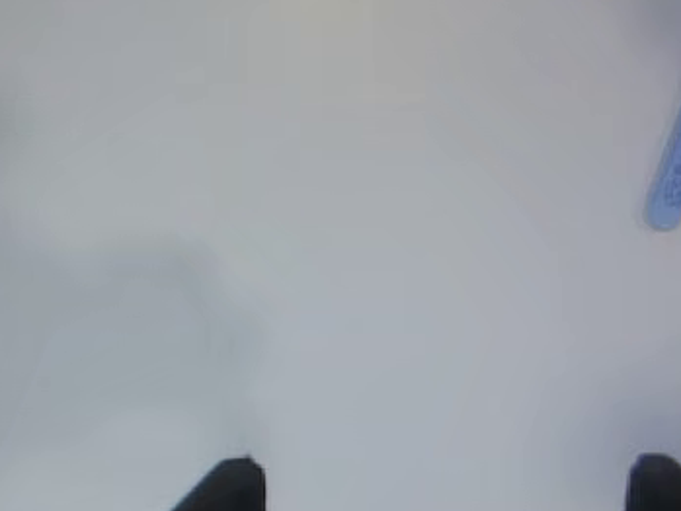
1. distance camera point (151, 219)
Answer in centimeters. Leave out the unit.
39.1
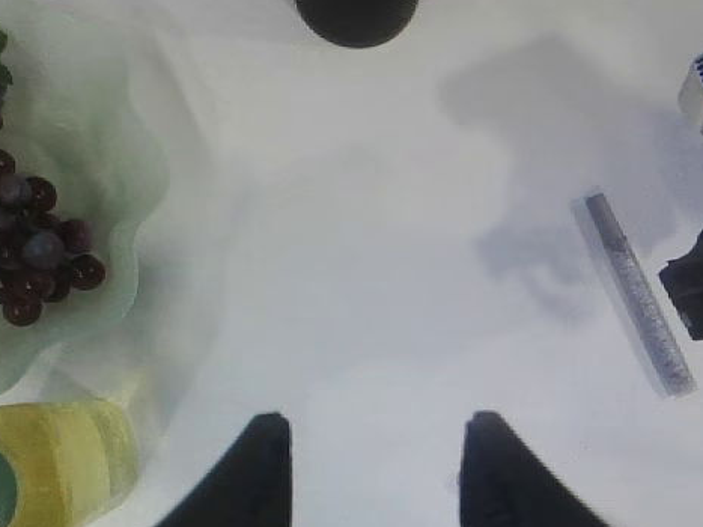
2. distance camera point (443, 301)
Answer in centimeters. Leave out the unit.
44.4
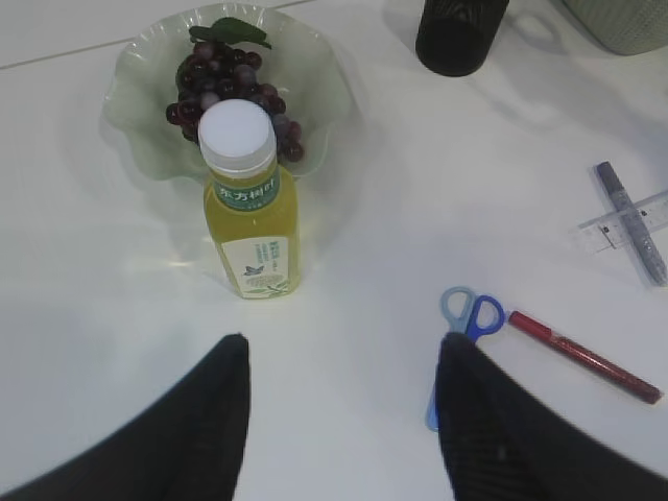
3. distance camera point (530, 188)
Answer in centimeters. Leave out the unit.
50.0
